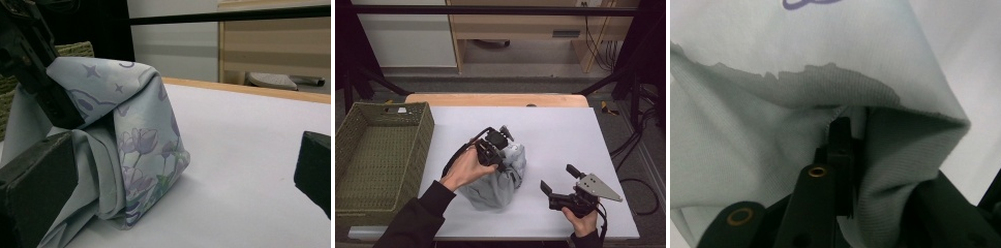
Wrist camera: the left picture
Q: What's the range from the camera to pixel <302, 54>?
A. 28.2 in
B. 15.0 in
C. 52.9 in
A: C
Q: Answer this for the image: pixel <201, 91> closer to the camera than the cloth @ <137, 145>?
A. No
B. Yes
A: A
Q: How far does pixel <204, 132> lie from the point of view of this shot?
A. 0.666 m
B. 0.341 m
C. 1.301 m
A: B
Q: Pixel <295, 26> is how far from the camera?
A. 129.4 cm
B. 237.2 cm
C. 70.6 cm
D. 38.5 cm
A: A
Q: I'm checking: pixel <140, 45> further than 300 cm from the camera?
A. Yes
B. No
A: B
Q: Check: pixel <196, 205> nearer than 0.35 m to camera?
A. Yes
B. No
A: A
